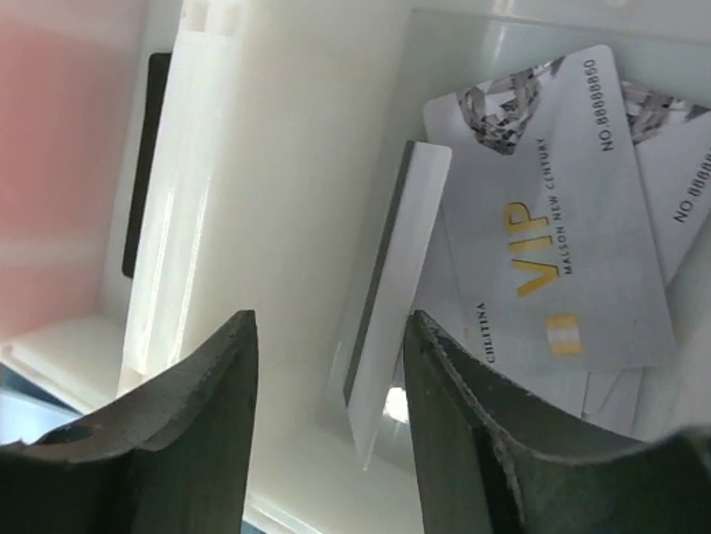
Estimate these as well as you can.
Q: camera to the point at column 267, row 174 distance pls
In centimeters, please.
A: Around 14.4 cm
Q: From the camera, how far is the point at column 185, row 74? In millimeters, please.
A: Around 131 mm
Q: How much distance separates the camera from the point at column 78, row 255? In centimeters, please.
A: Around 24.7 cm
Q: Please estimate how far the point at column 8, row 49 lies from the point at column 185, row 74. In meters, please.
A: Around 0.108 m
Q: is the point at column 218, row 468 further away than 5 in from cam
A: No
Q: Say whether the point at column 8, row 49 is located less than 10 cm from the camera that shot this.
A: No
